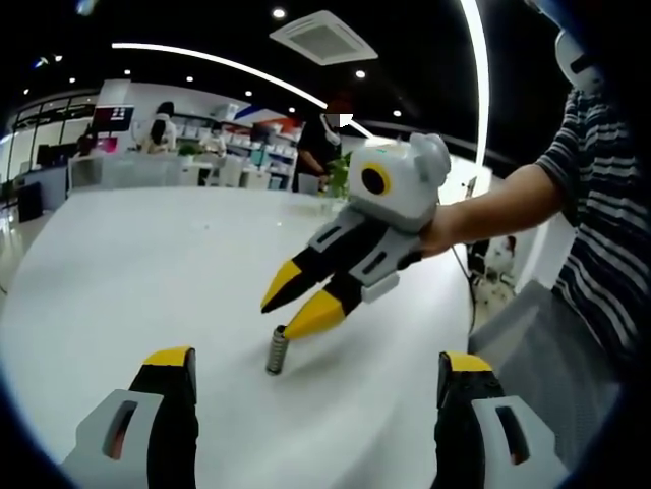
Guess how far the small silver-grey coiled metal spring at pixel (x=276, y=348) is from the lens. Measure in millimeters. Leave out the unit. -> 174
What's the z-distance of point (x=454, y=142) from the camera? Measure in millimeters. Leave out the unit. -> 3344
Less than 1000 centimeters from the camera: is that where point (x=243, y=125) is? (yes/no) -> Yes.
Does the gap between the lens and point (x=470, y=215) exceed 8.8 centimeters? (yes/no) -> Yes.
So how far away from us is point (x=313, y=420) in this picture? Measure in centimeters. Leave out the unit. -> 14.6
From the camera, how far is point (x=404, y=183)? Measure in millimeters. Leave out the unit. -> 147
